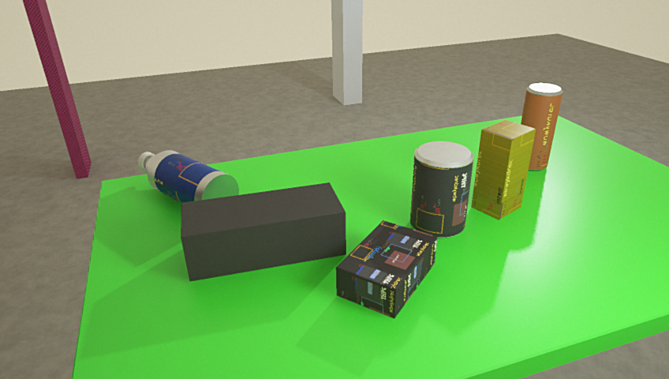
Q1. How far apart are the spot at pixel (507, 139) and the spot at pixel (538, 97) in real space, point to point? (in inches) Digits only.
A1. 6.7

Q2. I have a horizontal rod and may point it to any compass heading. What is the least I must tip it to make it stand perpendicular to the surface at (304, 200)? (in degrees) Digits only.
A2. 90

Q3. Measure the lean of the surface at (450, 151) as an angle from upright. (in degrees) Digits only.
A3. 90

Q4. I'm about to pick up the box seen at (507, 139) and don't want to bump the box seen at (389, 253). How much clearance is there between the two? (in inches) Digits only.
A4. 5.6

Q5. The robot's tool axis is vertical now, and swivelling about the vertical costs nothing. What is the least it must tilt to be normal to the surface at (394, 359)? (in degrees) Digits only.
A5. 0

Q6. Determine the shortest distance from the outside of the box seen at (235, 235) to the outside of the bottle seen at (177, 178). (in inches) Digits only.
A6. 1.6

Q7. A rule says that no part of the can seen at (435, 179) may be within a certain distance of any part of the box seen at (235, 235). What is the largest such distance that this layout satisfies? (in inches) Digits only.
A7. 4.0

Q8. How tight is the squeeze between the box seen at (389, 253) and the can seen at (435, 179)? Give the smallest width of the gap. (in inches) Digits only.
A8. 1.8

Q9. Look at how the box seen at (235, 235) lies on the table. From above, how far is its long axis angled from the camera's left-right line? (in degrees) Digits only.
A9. 15

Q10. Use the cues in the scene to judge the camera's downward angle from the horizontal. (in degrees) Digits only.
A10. 29

